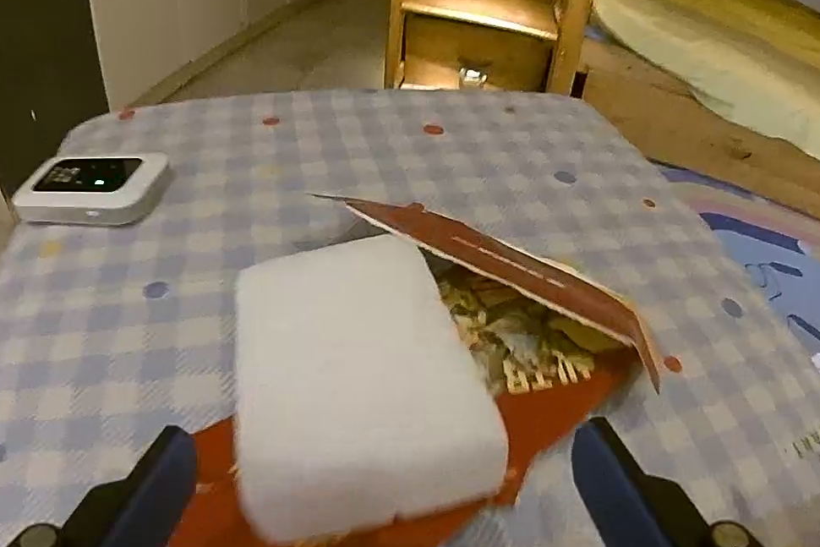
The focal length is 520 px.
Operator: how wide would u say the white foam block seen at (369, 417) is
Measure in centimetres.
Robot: That'd be about 7.0 cm.
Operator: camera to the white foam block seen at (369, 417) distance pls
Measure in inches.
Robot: 5.5 in or so.
